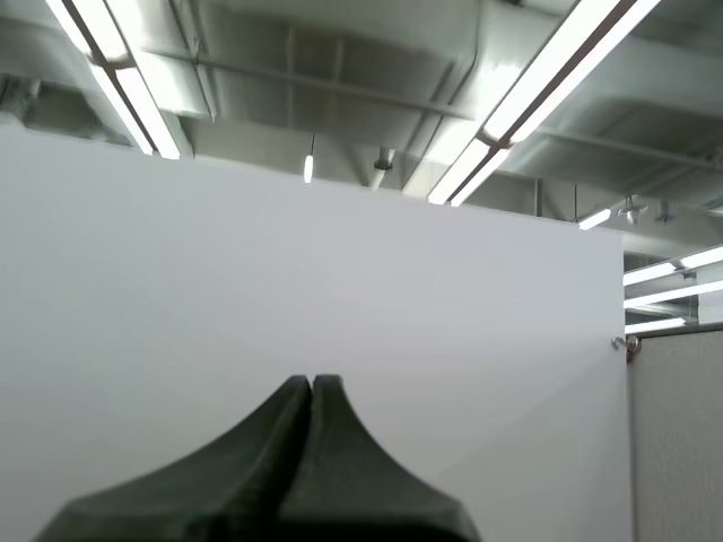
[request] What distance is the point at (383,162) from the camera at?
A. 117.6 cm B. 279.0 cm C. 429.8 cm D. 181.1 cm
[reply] B
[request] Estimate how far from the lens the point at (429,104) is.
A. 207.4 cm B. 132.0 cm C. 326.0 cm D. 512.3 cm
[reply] A
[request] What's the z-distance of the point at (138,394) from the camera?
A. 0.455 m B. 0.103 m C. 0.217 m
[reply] A
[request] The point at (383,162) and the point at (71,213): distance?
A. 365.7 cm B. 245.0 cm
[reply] B
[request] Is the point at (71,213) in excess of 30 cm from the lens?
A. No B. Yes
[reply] B
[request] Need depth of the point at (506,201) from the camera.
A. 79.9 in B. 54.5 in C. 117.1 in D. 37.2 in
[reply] C
